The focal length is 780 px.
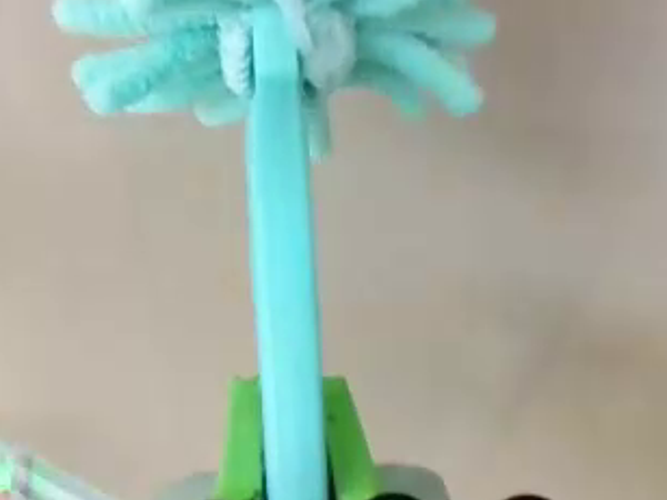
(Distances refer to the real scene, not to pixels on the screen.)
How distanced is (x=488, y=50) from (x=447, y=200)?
0.08m

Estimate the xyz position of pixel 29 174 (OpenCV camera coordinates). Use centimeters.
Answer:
(-20.3, -5.0, 49.1)

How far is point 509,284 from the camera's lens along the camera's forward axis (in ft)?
1.24

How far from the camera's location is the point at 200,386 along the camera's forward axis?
449mm

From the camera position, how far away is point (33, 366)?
0.50 m

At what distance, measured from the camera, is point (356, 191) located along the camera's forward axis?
40.5cm

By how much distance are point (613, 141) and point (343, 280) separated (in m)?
0.16

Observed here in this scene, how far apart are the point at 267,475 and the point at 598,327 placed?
0.28 m

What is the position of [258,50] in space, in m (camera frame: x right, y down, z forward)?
(-0.013, -0.035, 0.135)

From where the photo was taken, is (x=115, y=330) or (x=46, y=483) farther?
(x=46, y=483)

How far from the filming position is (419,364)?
1.307 ft

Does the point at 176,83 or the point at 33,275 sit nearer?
the point at 176,83

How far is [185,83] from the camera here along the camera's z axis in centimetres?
15.2

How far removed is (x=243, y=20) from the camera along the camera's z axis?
13.8cm

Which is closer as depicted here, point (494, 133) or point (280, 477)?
point (280, 477)

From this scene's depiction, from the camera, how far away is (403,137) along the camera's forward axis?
393 mm

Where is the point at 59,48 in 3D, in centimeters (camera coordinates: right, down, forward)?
(-17.8, -13.2, 47.5)

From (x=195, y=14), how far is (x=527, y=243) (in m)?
0.27

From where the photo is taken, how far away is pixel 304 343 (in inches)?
4.78

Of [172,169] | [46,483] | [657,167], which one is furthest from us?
[46,483]

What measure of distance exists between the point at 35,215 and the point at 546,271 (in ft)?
1.07

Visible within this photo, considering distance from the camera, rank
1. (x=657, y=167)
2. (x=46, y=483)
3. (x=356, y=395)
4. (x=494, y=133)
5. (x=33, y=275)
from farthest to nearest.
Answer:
(x=46, y=483)
(x=33, y=275)
(x=356, y=395)
(x=494, y=133)
(x=657, y=167)

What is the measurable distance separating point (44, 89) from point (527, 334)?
0.34m
